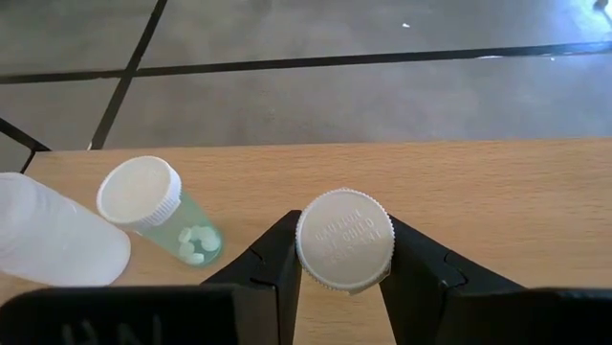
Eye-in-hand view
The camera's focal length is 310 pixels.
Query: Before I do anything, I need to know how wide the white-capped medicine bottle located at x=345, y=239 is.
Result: Around 2.6 cm, I'd say.
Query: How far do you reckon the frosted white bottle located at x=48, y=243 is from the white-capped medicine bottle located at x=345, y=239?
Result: Estimated: 11.5 cm.
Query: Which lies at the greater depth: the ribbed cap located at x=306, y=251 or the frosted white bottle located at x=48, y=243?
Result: the frosted white bottle
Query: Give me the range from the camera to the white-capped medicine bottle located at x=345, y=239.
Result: 8.4 cm or so.
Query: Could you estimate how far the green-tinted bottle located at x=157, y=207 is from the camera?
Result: Its depth is about 10.1 cm.
